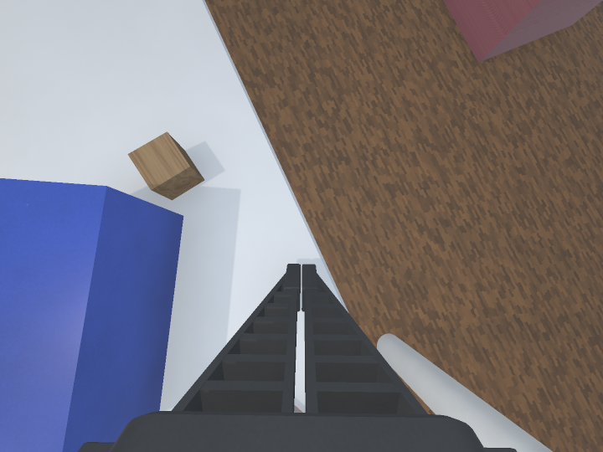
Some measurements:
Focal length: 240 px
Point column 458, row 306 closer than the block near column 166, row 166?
No.
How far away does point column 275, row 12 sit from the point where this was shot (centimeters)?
Roughly 101.4 centimeters from the viewpoint.
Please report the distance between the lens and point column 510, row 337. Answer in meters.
Point column 510, row 337 sits about 0.906 meters away.
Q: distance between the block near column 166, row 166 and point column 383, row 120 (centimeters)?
My estimate is 102.5 centimeters.
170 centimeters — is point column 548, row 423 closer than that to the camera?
Yes.
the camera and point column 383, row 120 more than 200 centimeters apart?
No.
